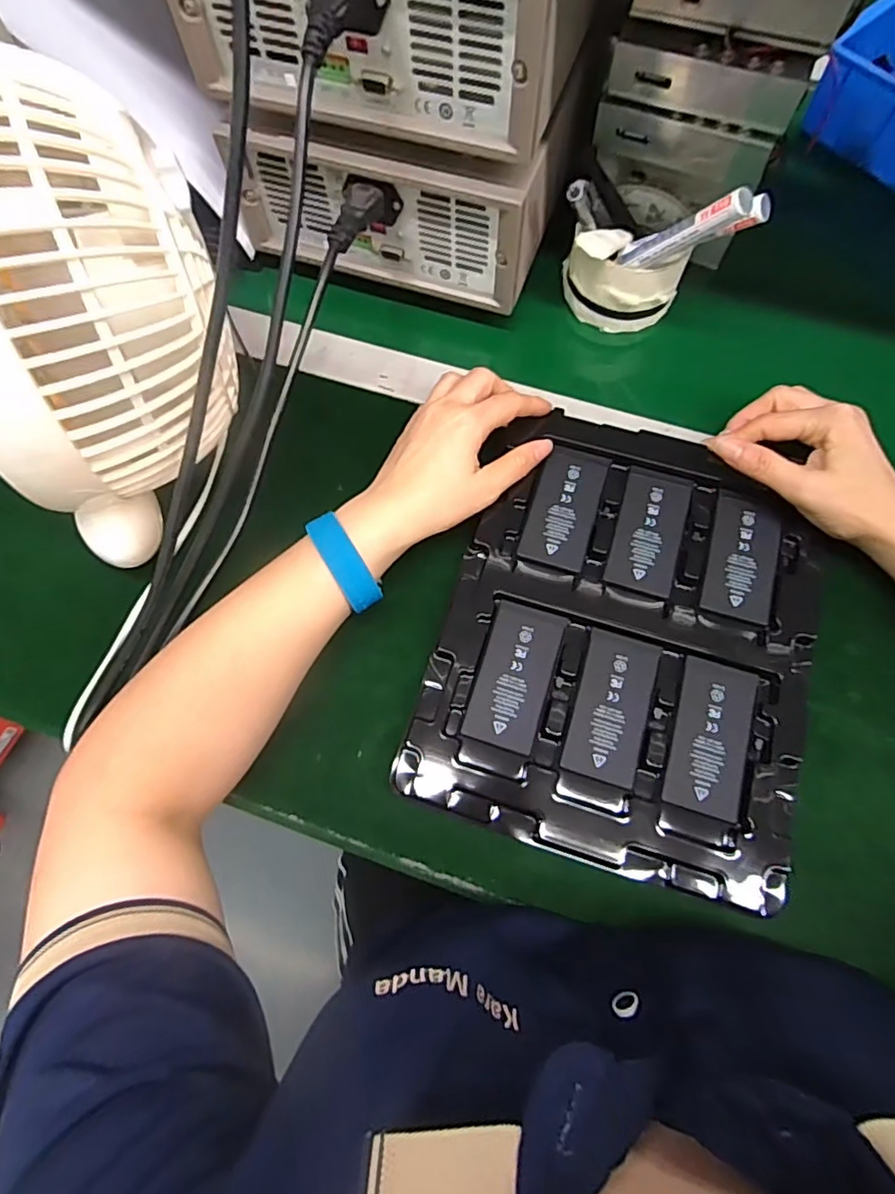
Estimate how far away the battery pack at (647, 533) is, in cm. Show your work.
Edge pixels: (664, 475), (635, 593)
Physical size ≈ 7.8 cm
Apparent size = √((664 - 635)² + (593 - 475)²) = 122 px
Focal length ≈ 580 px
Distance = focal length · physical size / apparent size = 580 · 7.8 / 122 = 37.1 cm
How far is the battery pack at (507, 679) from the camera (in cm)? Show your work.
Edge pixels: (536, 609), (495, 747)
Physical size ≈ 8.7 cm
Apparent size = √((536 - 495)² + (747 - 609)²) = 144 px
Distance = focal length · physical size / apparent size = 580 · 8.7 / 144 = 35.0 cm
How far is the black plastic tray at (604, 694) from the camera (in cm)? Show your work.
Edge pixels: (700, 445), (582, 861)
Physical size ≈ 26.8 cm
Apparent size = √((700 - 582)² + (861 - 445)²) = 432 px
Distance = focal length · physical size / apparent size = 580 · 26.8 / 432 = 36.0 cm
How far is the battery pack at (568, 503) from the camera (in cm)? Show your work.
Edge pixels: (579, 452), (547, 567)
Physical size ≈ 7.9 cm
Apparent size = √((579 - 547)² + (567 - 452)²) = 119 px
Distance = focal length · physical size / apparent size = 580 · 7.9 / 119 = 38.5 cm
